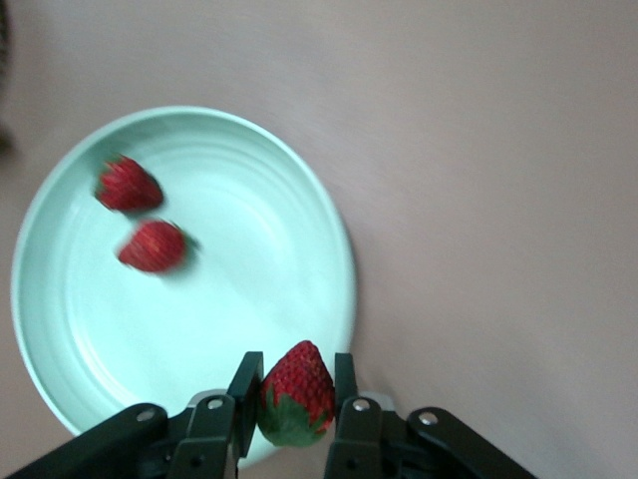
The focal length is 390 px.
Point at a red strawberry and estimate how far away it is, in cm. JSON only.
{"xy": [295, 414], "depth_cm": 13.5}
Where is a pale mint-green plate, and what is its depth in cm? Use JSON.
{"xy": [114, 336], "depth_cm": 23.4}
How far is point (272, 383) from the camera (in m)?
0.14
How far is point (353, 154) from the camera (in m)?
0.23
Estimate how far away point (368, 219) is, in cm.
22.3
